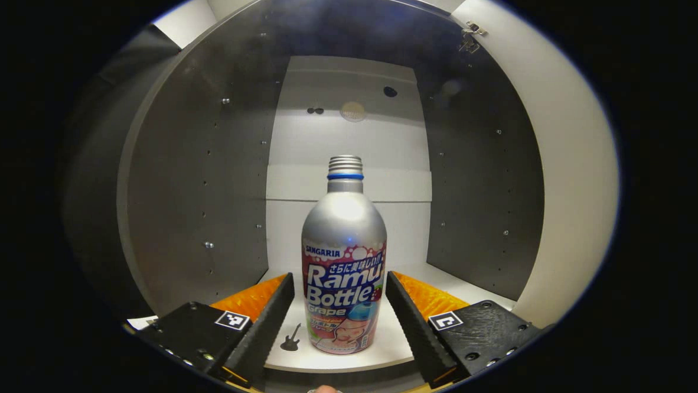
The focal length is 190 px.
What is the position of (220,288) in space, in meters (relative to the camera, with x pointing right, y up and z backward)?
(-0.133, -0.110, -0.141)

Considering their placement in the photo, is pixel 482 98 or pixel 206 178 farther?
pixel 482 98

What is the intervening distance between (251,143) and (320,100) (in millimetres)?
209

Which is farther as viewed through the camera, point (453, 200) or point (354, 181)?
point (453, 200)

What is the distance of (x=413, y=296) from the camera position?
0.102 m

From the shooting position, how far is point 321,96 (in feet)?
1.177

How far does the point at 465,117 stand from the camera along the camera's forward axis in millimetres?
251

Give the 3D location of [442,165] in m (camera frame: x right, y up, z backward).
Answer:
(0.184, 0.069, -0.336)

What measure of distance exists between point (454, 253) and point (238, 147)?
38.7 centimetres

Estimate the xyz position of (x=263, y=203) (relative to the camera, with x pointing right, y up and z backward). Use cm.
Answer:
(-14.9, -1.5, -30.3)

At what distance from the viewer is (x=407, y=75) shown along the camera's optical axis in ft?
1.319

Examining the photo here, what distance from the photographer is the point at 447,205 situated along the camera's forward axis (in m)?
0.318

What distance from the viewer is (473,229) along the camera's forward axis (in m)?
0.249

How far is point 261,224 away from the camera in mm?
293

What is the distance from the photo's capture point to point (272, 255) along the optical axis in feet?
1.049

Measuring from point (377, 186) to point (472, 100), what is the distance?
0.822 feet

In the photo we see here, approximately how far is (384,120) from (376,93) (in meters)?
0.092

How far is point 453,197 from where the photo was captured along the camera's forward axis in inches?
11.96

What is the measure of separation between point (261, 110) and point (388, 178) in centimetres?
26.9

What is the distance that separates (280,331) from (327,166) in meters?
0.300

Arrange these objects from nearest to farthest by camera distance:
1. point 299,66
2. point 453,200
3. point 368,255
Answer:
point 368,255 < point 453,200 < point 299,66

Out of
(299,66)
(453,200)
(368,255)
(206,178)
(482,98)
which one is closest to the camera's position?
(368,255)
